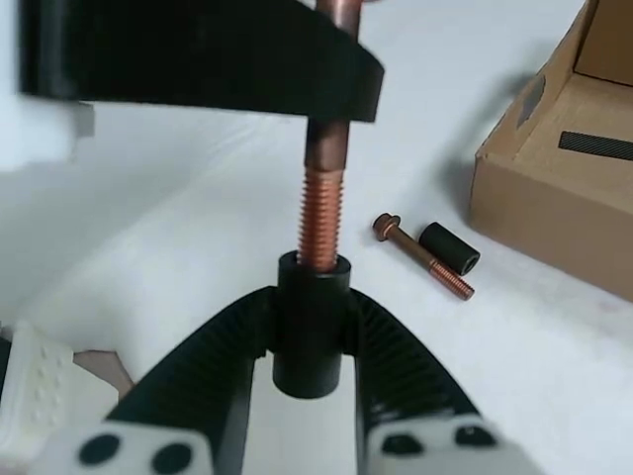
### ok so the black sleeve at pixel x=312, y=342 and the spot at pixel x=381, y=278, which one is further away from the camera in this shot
The spot at pixel x=381, y=278 is the more distant one.

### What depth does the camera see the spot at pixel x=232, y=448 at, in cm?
Its depth is about 8.5cm.

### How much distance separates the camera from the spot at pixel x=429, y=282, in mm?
Looks like 278mm.

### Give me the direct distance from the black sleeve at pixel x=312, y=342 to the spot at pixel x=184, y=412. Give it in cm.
Around 4.6cm, point to point.

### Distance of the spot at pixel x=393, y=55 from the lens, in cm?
41.9cm from the camera.

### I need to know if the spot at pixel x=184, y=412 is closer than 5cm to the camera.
No

